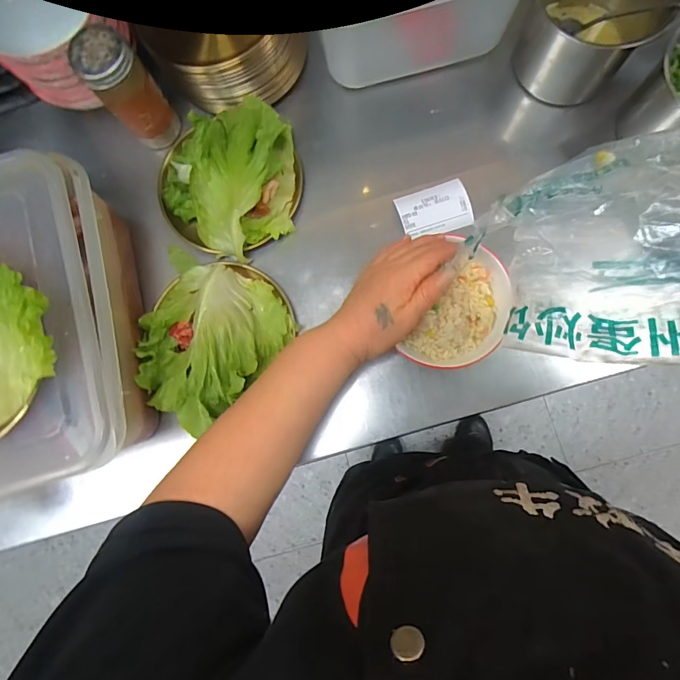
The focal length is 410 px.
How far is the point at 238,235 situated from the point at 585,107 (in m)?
0.434

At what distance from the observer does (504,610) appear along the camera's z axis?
0.556 feet

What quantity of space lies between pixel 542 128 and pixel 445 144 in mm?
122

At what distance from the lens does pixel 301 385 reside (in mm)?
333

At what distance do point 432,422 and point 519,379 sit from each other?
104 millimetres

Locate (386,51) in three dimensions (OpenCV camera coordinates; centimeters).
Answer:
(5.3, -33.3, 47.7)

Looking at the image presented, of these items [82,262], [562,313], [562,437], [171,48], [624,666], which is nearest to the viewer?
[624,666]

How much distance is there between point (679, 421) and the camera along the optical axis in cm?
120.0

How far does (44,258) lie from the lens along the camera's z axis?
1.207 ft

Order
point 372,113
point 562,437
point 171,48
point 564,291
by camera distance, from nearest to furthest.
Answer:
point 564,291 < point 171,48 < point 372,113 < point 562,437

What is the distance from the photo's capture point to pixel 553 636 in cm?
15.8

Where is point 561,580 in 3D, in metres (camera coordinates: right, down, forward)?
(0.096, 0.105, 0.180)

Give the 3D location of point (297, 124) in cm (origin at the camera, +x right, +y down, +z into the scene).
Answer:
(-5.5, -28.0, 53.7)

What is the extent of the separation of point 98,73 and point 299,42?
22.3cm

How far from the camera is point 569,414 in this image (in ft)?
3.981

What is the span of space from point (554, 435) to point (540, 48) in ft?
3.434

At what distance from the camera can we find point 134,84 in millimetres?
410

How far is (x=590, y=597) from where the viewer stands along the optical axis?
16.9cm

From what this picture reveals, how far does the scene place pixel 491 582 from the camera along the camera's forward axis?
0.597ft

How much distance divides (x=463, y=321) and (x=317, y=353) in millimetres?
149

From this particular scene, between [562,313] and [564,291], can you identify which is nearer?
[562,313]

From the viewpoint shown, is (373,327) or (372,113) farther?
(372,113)

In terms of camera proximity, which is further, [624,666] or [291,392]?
[291,392]
